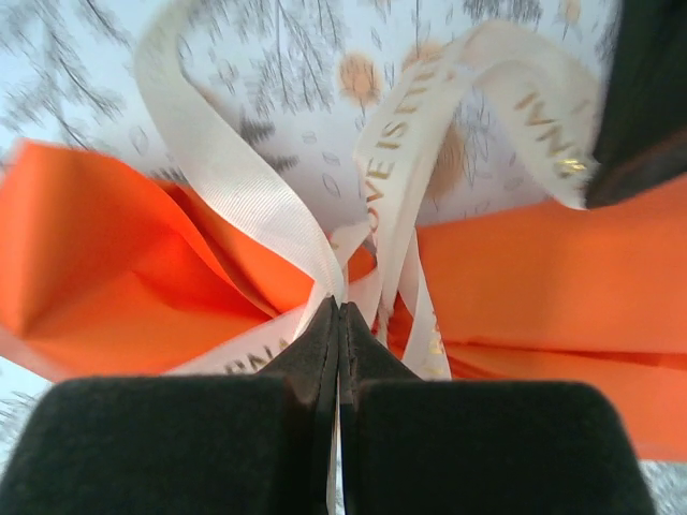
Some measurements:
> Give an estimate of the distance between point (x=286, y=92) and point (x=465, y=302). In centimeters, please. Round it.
13 cm.
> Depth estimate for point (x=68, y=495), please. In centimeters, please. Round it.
3 cm.
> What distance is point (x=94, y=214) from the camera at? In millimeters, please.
119 mm.
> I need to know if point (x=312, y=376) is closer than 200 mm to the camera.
Yes.
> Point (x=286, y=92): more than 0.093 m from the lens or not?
Yes.
